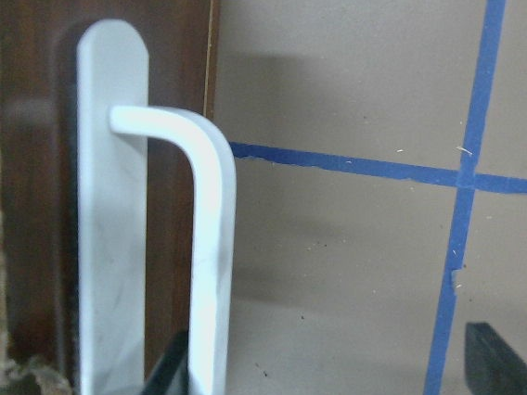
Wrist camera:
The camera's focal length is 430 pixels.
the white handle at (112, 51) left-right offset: Left 7.1 centimeters
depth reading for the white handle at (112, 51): 13.6 centimeters
